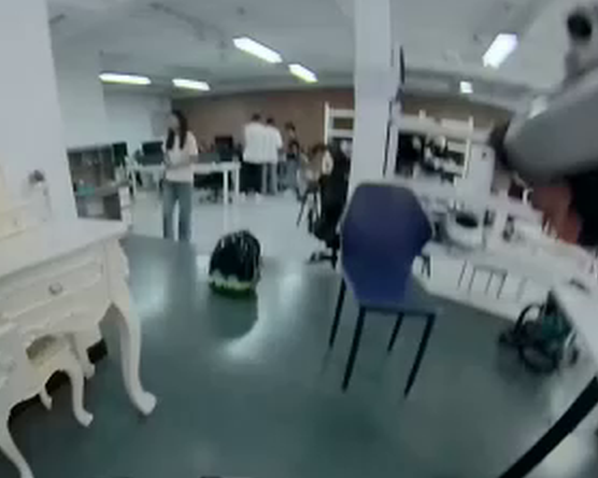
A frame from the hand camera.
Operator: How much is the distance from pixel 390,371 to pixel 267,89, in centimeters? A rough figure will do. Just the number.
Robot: 586
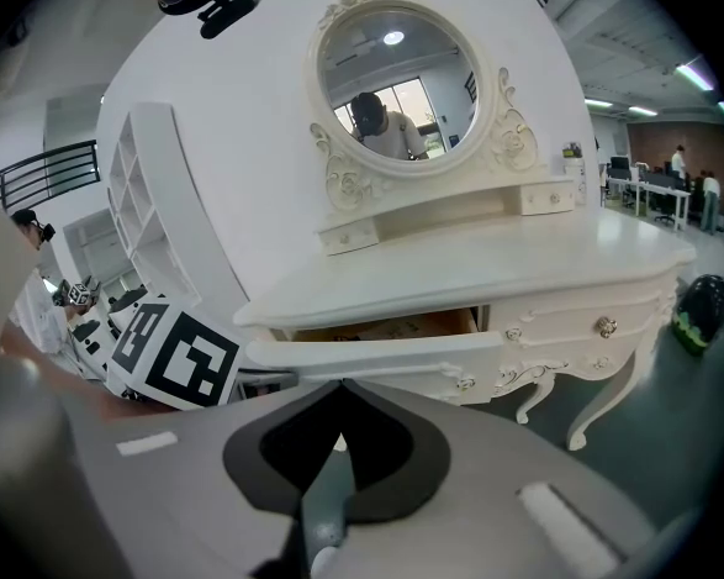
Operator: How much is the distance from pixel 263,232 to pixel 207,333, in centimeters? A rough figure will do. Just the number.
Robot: 76
